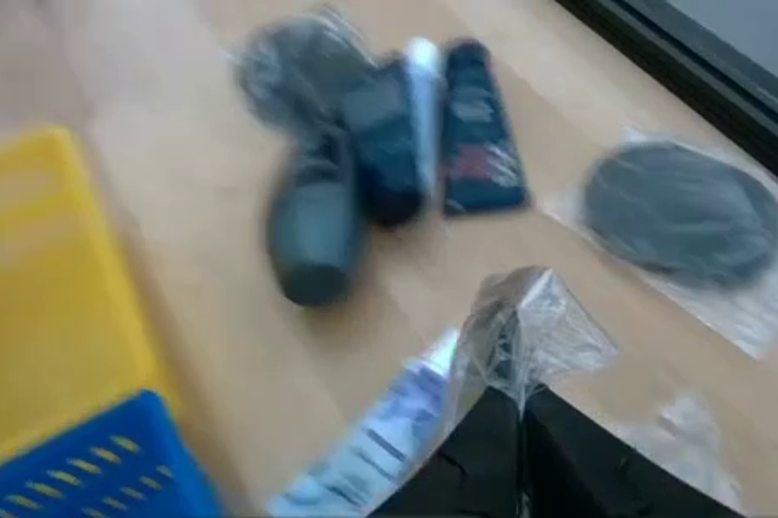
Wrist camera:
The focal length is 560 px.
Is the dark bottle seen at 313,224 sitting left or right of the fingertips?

Left!

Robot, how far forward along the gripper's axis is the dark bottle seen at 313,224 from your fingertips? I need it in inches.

Estimated 5.5in.

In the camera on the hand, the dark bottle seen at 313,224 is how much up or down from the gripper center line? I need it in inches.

You need 0.3in up.

